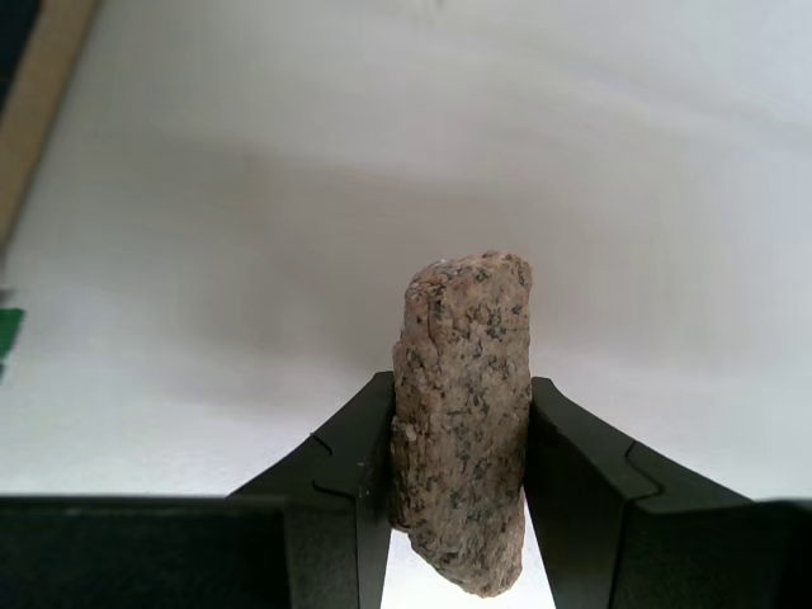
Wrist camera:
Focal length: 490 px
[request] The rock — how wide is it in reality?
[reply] 0.025 m
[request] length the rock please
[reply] 0.059 m
